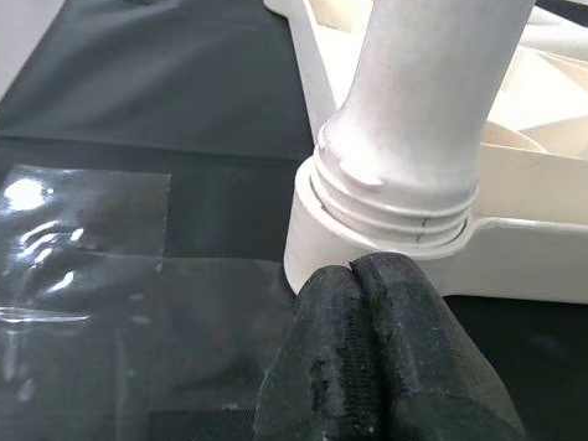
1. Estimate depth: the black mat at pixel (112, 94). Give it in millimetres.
263mm
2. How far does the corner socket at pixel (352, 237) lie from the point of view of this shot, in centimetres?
13.4cm
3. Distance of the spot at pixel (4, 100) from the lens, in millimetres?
239mm
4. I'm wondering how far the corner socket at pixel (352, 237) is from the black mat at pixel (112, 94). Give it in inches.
7.2in
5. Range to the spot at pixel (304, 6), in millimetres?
304mm
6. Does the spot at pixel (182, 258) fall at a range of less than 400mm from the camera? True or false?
true
